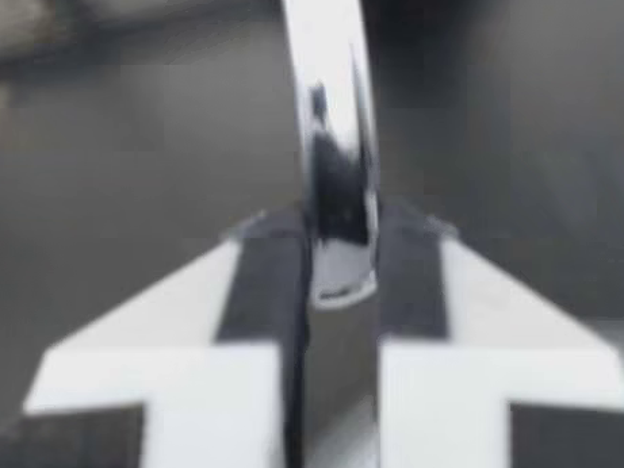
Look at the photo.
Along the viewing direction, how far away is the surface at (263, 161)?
I'd estimate 49.9 cm.
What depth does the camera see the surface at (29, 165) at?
Roughly 55.6 cm from the viewpoint.
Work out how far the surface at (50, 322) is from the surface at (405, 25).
28.2 cm
